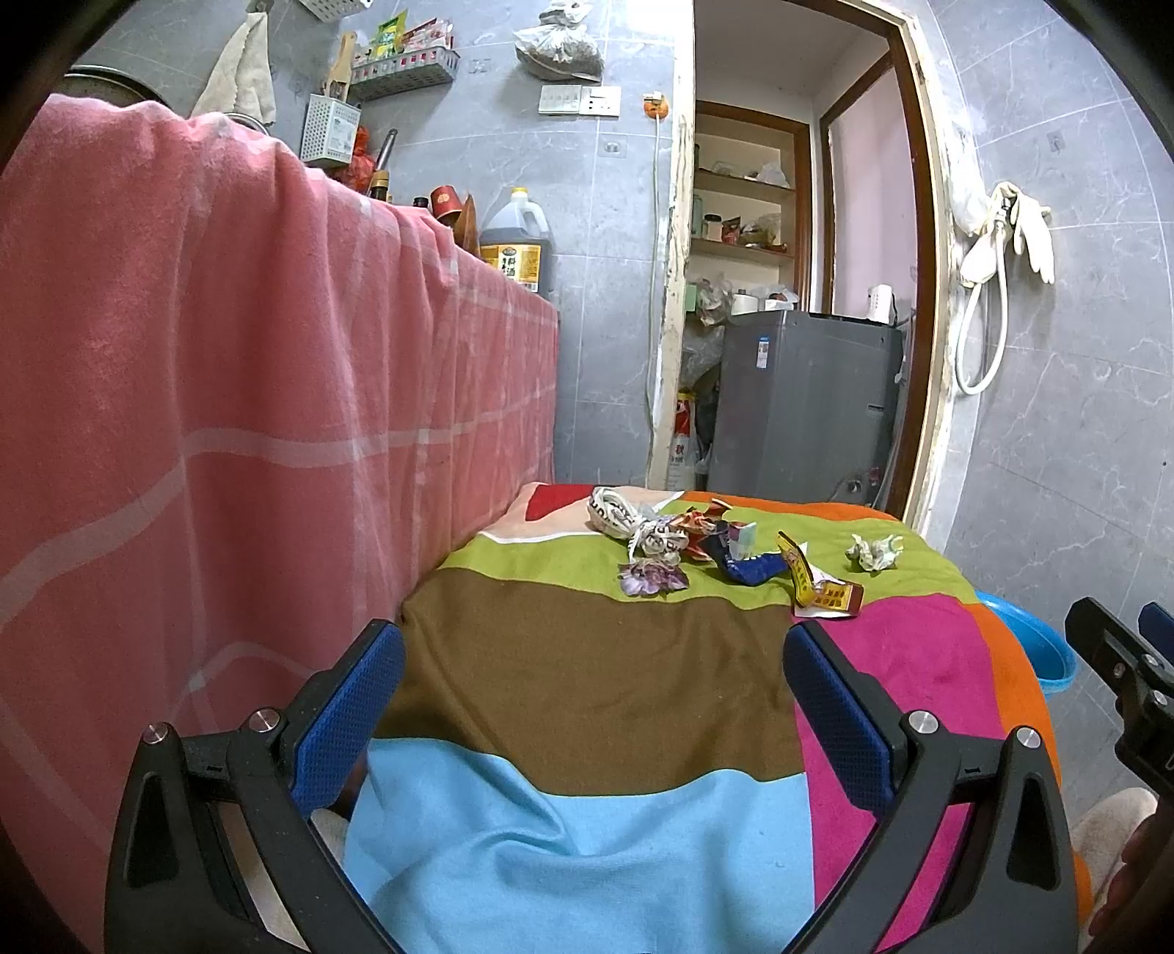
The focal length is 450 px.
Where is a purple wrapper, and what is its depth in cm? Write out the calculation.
Pixel: (651, 577)
Edge pixels: (619, 582), (684, 572)
Span in pixels = √((684 - 619)² + (582 - 572)²) = 66 px
Real span ≈ 4.8 cm
Depth = focal length × real span / span in pixels = 450 × 4.8 / 66 = 32.7 cm
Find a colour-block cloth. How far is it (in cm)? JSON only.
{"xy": [588, 661], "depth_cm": 23.8}
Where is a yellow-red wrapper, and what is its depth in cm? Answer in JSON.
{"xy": [826, 591], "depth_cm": 28.7}
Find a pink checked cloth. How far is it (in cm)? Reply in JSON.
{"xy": [221, 404], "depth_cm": 10.7}
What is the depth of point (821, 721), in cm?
8.3
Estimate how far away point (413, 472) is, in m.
0.255
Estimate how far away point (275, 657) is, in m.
0.136
